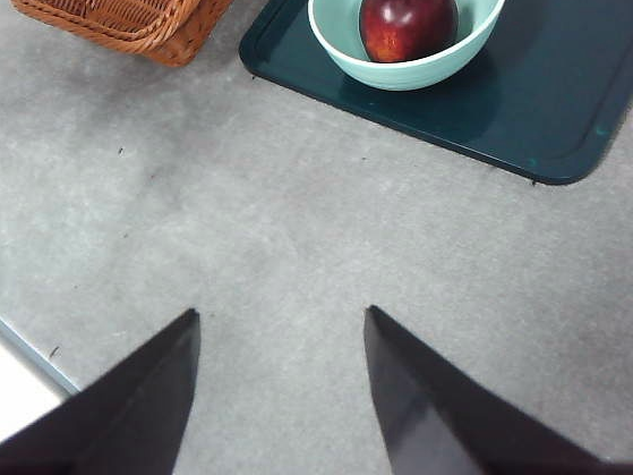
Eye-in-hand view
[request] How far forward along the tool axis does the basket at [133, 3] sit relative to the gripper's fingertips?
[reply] 400 millimetres
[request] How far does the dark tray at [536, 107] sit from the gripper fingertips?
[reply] 264 millimetres
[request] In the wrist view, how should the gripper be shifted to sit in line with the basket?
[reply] left: 134 millimetres, up: 71 millimetres
